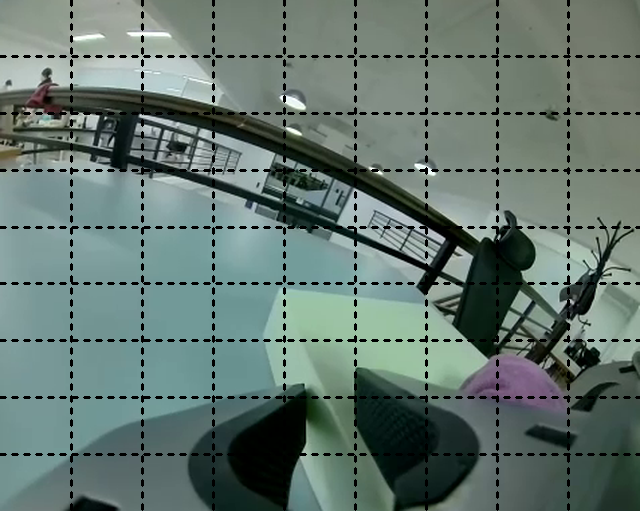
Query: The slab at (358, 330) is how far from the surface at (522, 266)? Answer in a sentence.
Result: The direct distance between the surface at (522, 266) and the slab at (358, 330) works out to 101.0 cm.
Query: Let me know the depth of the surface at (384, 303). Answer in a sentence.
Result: In camera coordinates, the surface at (384, 303) has a depth of 19.8 cm.
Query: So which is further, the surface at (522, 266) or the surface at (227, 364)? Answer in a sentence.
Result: Of the two, the surface at (522, 266) and the surface at (227, 364), the farther is the surface at (522, 266).
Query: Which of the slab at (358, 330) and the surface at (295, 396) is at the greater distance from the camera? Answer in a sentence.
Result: Of the slab at (358, 330) and the surface at (295, 396), the more remote from the camera is the slab at (358, 330).
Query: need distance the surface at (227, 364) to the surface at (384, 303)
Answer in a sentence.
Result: The surface at (227, 364) and the surface at (384, 303) sit about 15.5 cm from each other.
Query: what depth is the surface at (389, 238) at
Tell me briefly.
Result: The surface at (389, 238) is at a depth of 596.4 cm.
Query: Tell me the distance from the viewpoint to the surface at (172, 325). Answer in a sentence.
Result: Relative to the camera, the surface at (172, 325) sits at a depth of 14.1 cm.
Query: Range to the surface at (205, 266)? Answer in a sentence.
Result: The surface at (205, 266) has a depth from the camera of 24.0 cm.
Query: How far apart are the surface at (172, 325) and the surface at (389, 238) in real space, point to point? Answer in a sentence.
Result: Between the surface at (172, 325) and the surface at (389, 238), the distance is 626.7 cm.
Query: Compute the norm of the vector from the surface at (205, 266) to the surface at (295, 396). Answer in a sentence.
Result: The actual distance between the surface at (205, 266) and the surface at (295, 396) is close to 20.8 cm.
